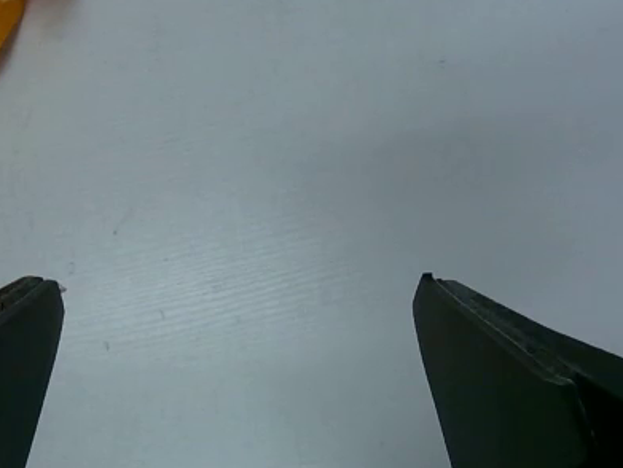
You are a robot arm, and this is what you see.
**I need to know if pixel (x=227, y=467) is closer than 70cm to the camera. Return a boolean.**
true

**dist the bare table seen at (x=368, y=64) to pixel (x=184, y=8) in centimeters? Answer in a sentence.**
That's roughly 11.7cm.

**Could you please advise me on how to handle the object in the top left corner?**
Please move the camera to bring it fully into view before trying to grasp it, as only a small part of it can be seen.

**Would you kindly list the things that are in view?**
I can see two dark gripper fingers, a pale surface with small marks, and a bit of something orange at the edge.

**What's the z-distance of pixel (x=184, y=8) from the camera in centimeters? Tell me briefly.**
Estimated at 36.5cm.

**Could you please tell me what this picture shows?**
It shows a mostly empty, pale, lightly marked surface seen between two dark gripper fingers, with a small piece of something orange in the top left corner.

